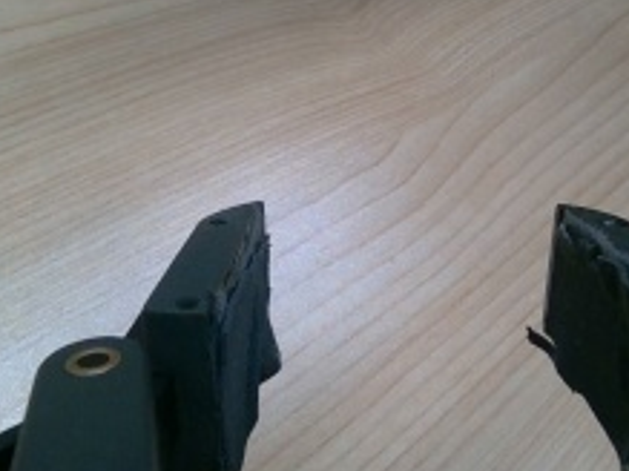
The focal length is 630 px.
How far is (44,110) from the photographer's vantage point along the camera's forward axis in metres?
0.172

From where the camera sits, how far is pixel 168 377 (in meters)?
0.075

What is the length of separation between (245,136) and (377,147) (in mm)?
41

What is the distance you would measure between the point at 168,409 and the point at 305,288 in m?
0.094

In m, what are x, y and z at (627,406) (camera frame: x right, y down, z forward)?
(0.041, 0.022, 0.079)

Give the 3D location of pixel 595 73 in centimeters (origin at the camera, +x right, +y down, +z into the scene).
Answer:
(10.8, -6.2, 23.4)

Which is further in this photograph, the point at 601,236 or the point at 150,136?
the point at 150,136

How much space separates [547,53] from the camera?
232mm

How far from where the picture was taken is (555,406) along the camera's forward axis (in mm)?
171

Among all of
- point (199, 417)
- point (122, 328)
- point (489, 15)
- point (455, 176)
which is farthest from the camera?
point (489, 15)

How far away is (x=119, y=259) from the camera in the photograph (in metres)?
0.160

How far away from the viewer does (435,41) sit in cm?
22.0

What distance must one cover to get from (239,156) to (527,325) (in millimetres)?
97

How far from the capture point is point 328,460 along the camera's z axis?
0.151m

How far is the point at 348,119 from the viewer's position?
0.196 m

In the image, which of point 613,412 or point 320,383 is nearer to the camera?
point 613,412

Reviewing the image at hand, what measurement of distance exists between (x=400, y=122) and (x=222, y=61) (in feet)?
0.193

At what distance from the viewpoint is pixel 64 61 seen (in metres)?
0.180

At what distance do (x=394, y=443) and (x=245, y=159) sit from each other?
0.289ft

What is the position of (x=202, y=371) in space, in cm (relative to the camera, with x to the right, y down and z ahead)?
(-1.3, 1.6, 7.5)

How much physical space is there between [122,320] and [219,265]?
7.8 centimetres

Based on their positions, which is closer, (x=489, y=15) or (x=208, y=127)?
(x=208, y=127)

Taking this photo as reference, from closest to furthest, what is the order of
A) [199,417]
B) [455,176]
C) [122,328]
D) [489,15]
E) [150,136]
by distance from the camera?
1. [199,417]
2. [122,328]
3. [150,136]
4. [455,176]
5. [489,15]
